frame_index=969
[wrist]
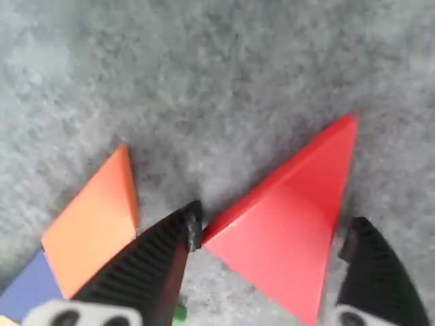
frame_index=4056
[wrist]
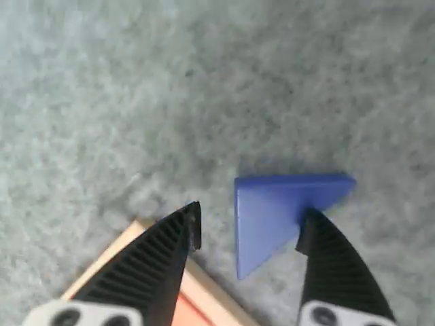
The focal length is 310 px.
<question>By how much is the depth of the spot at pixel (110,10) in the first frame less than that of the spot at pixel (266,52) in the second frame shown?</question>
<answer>2.2 centimeters</answer>
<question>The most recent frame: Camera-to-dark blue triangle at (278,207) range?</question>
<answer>Roughly 11.3 centimeters</answer>
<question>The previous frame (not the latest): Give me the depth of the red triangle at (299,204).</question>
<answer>Roughly 10.7 centimeters</answer>
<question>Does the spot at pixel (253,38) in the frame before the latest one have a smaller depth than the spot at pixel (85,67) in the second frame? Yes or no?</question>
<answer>Yes</answer>
